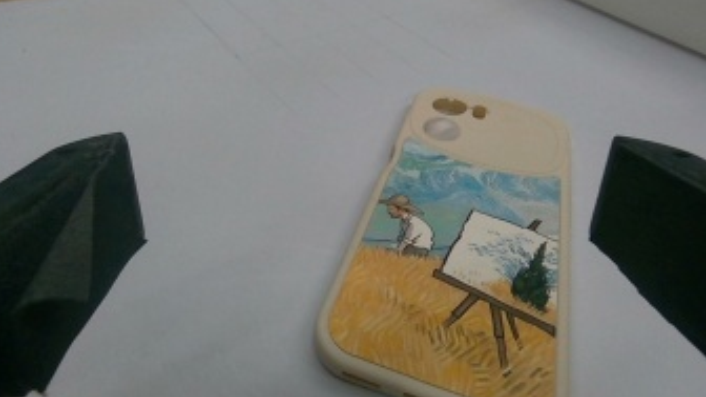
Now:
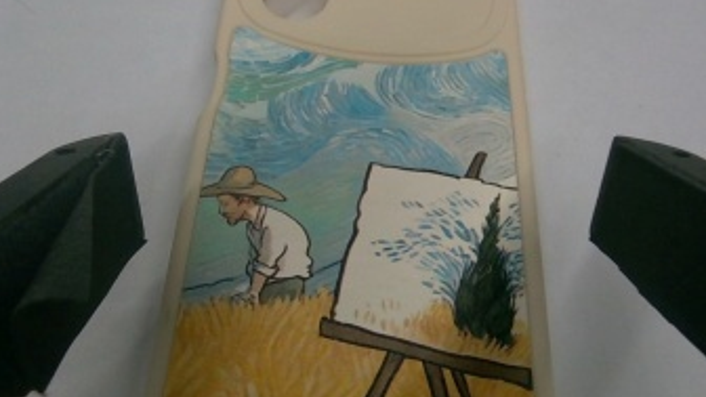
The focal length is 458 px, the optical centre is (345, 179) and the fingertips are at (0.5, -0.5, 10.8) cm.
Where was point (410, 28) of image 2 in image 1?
[504, 157]
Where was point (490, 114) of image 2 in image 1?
[546, 204]
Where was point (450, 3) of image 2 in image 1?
[530, 150]
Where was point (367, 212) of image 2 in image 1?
[467, 230]
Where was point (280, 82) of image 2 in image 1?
[428, 165]
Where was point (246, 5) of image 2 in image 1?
[414, 129]
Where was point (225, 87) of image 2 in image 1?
[398, 161]
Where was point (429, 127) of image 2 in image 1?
[508, 201]
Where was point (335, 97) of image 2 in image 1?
[457, 177]
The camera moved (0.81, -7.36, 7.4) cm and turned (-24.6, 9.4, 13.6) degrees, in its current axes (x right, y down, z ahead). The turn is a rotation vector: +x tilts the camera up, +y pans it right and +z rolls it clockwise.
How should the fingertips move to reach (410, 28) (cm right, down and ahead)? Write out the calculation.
Same point in image 1: (504, 157)
Lens distortion: small
With the camera's turn undone = (504, 157) rotated by (24.6, -9.4, -13.6) degrees = (404, -84)
Disparity in y = -84 - 28 = -112 px
Pixels from centre = -84 - 179 = -263 px
Depth = (focal length · move down - pixels from centre · move ahead) / disparity = (458 · (-7.36) - (-263) · 7.4) / (-112) = (-3370.88 - (-1946.2)) / (-112) = -1424.68 / (-112) = 12.7 cm
Right of the camera = (x - centre x) · depth / focal length = (410 - 345) · 12.7 / 458 = 1.8 cm
Down from the camera = (y - centre y) · depth / focal length = (28 - 179) · 12.7 / 458 = -4.2 cm
From the fingertips = (right, down, depth) - fingertips = (1.8, -4.2, 12.7) - (0.5, -0.5, 10.8) = (1.3, -3.7, 1.9) cm
Between the fingers? no
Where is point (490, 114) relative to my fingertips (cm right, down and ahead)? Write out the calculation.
Same point in image 1: (546, 204)
Lens distortion: small
With the camera's turn undone = (546, 204) rotated by (24.6, -9.4, -13.6) degrees = (451, -38)
Disparity in y = -38 - 114 = -152 px
Pixels from centre = -38 - 179 = -217 px
Depth = (focal length · move down - pixels from centre · move ahead) / disparity = (458 · (-7.36) - (-217) · 7.4) / (-152) = (-3370.88 - (-1605.8)) / (-152) = -1765.08 / (-152) = 11.6 cm
Right of the camera = (x - centre x) · depth / focal length = (490 - 345) · 11.6 / 458 = 3.7 cm
Down from the camera = (y - centre y) · depth / focal length = (114 - 179) · 11.6 / 458 = -1.6 cm
From the fingertips = (right, down, depth) - fingertips = (3.7, -1.6, 11.6) - (0.5, -0.5, 10.8) = (3.2, -1.1, 0.8) cm
Between the fingers? maybe
